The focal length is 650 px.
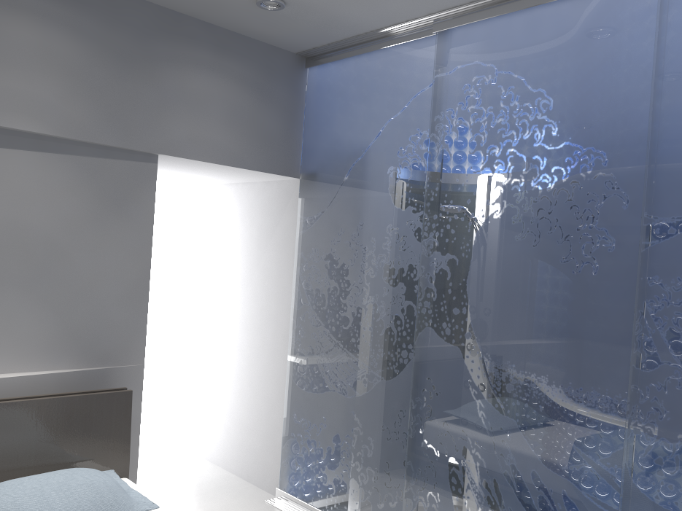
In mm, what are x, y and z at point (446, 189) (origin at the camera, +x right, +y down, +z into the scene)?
(506, -320, 3131)

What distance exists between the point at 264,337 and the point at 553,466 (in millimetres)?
2099

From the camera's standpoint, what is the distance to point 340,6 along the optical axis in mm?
3159

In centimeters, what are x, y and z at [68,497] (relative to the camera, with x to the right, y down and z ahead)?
(-104, 92, 244)

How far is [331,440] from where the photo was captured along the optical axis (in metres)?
3.66

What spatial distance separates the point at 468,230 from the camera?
302 centimetres

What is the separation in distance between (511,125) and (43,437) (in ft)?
8.14

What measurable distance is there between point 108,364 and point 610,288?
2363 millimetres

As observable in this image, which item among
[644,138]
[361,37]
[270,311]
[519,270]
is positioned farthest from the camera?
[270,311]

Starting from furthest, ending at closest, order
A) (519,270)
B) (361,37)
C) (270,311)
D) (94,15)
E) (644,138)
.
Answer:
(270,311) → (361,37) → (94,15) → (519,270) → (644,138)

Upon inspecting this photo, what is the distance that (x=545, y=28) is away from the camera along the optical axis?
2.79 m

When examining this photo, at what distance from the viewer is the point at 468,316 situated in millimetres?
2995

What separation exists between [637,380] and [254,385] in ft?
8.29

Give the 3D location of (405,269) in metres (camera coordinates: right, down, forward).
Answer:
(0.33, 0.07, 3.32)

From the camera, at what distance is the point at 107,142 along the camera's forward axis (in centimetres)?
314

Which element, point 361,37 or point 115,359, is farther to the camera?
point 361,37

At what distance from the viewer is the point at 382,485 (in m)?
3.36

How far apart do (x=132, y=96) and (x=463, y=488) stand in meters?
2.47

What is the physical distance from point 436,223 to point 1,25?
2137 mm

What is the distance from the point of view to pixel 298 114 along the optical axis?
398cm

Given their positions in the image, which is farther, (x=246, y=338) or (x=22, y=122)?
(x=246, y=338)

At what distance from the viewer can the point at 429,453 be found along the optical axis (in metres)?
3.12

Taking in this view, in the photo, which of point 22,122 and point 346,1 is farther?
point 346,1
